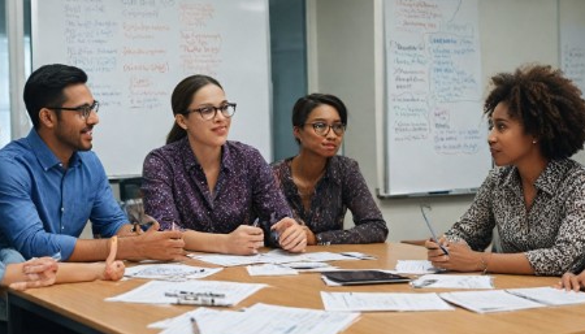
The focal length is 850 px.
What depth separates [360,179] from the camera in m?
3.46

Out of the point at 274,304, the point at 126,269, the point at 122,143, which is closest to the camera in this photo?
the point at 274,304

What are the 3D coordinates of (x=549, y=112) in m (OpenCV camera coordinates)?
(0.77, -0.16, 2.58)

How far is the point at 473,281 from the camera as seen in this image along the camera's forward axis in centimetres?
224

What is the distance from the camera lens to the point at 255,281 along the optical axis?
2290mm

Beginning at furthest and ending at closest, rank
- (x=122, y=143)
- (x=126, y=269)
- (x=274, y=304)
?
(x=122, y=143) → (x=126, y=269) → (x=274, y=304)

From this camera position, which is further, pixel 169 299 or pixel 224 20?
pixel 224 20

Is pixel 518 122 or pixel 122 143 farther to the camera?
pixel 122 143

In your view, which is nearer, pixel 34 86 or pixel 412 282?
pixel 412 282

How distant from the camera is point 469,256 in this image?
2.41 metres

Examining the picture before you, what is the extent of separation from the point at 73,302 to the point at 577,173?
149cm

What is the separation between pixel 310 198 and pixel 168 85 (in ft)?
7.71

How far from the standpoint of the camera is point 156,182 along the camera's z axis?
3075 millimetres

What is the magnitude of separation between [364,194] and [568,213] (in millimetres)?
1068

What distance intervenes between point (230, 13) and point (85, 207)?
3169 mm

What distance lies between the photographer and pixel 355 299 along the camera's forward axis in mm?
1996

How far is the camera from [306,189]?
3.48 meters

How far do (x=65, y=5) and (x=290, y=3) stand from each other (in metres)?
1.71

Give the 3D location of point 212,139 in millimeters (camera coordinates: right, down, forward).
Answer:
(-296, -101, 3124)

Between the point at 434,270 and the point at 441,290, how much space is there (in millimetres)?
325

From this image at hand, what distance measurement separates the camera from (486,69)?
607cm

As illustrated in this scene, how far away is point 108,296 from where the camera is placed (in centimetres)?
208

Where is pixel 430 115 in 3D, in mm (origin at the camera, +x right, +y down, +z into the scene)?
(938, -353, 5785)
